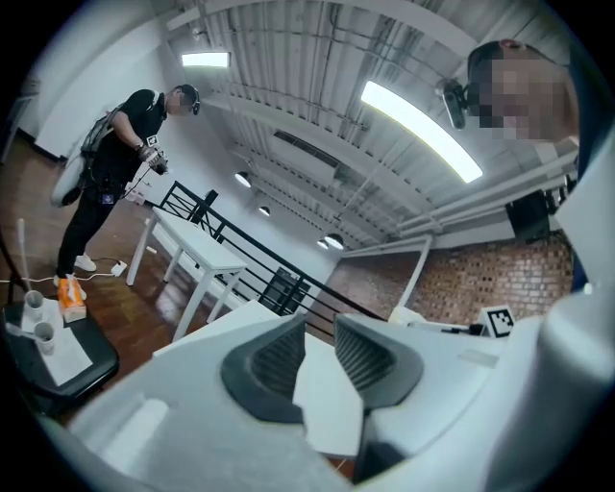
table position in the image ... x=223, y=323
